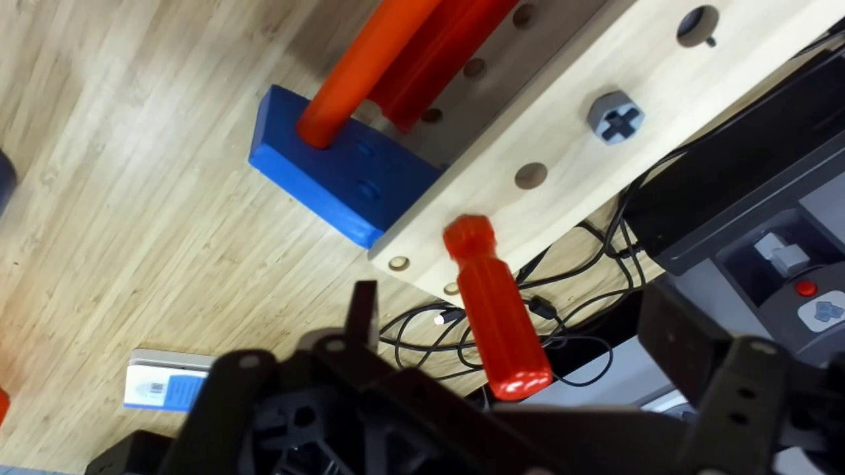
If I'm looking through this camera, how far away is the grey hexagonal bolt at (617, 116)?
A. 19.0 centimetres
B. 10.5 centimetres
A
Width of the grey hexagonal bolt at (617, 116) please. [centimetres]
2.1 centimetres
